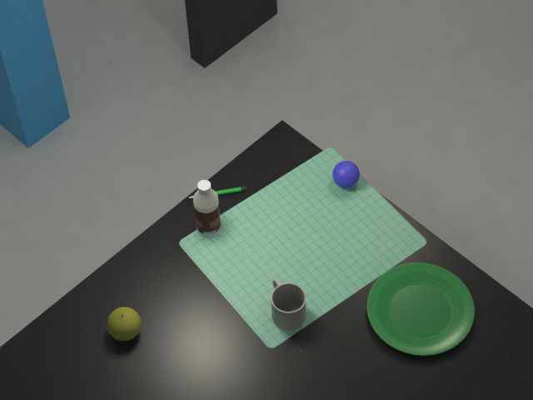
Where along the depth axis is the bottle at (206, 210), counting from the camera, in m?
2.92
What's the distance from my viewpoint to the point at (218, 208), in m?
2.96
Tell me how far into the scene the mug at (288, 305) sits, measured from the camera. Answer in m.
2.90
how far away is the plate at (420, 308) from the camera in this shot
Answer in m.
2.89
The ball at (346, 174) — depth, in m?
3.04
